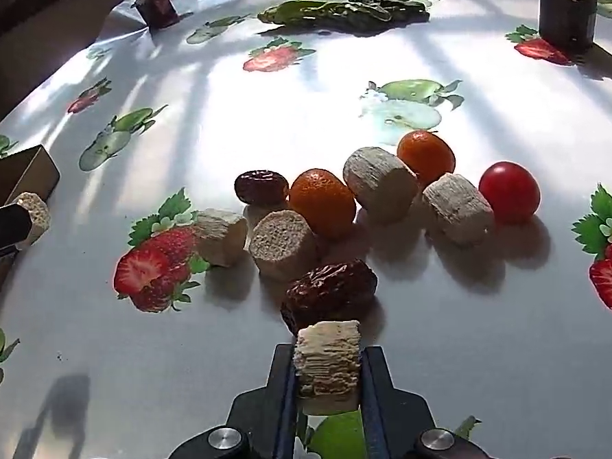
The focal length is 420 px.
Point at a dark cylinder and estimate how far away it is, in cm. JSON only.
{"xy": [567, 11], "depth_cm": 29.1}
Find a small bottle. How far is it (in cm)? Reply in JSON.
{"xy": [156, 3], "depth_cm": 59.4}
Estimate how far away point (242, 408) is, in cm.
9.1
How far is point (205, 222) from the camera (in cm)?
22.2
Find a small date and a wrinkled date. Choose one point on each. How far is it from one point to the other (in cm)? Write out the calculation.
Small date: at (260, 187), depth: about 23.7 cm
Wrinkled date: at (329, 287), depth: about 18.1 cm
Offset in the image plane: about 6.4 cm
Depth offset = 23.7 - 18.1 = 5.6 cm
Total distance = sqrt(offset in the image plane^2 + depth offset^2) = sqrt(6.4^2 + 5.6^2) = 8.5 cm
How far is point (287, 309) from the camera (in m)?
0.182
